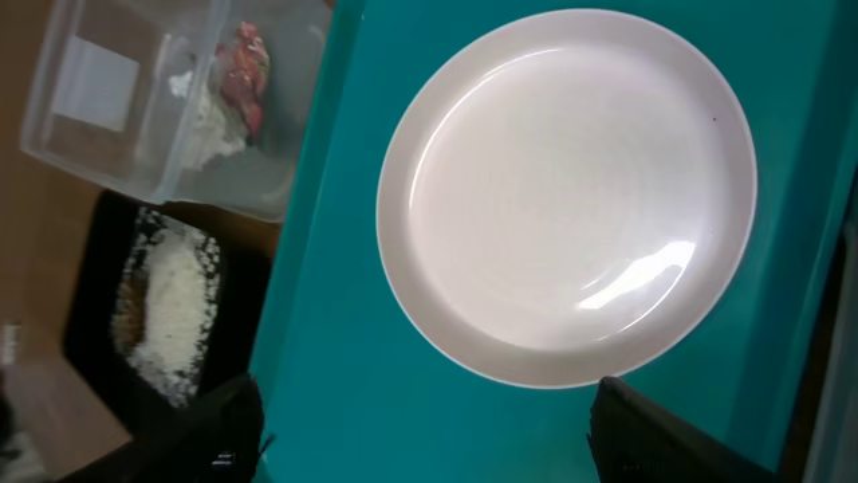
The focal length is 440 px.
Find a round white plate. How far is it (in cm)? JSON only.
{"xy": [567, 187], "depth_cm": 22.2}
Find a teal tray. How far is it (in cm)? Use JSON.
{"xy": [382, 415], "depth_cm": 27.5}
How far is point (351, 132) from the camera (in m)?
0.320
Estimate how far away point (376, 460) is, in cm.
27.3
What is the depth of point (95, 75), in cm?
46.9
